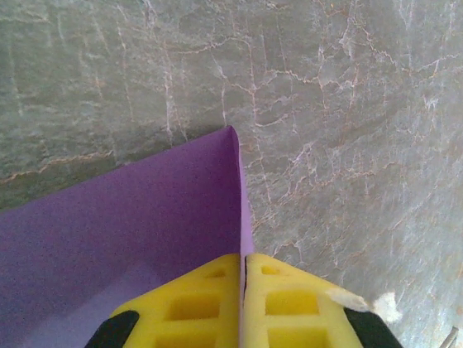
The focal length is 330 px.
The straight-line distance between the gripper tips and the purple paper @ (87, 248) is 5cm.
